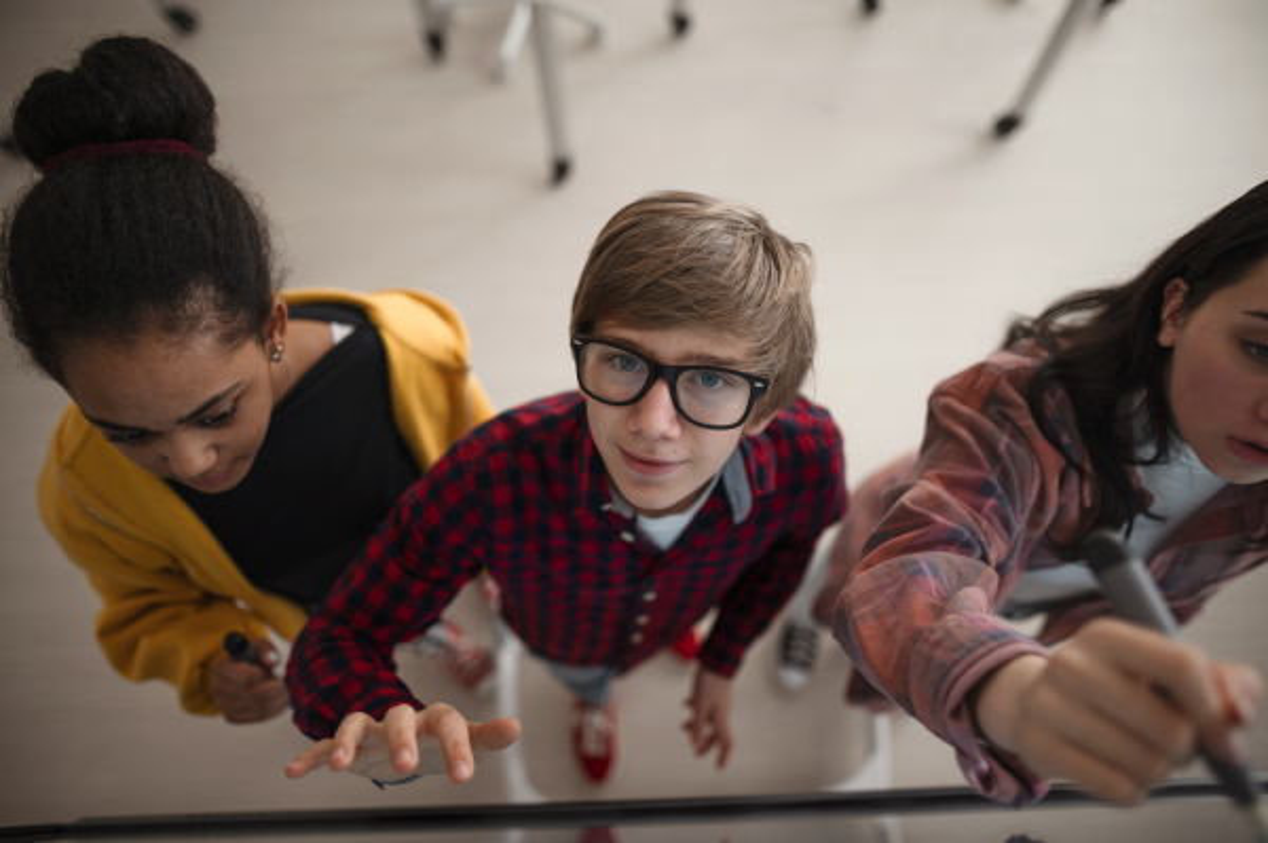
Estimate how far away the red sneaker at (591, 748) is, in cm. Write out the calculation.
Edge pixels: (595, 706), (595, 785)
Real size across the line of sight ≈ 13.6 cm
Size in the image = 785 - 706 = 79 px
Focal length ≈ 700 px
Depth = focal length · real size / size in the image = 700 · 13.6 / 79 = 120.5 cm
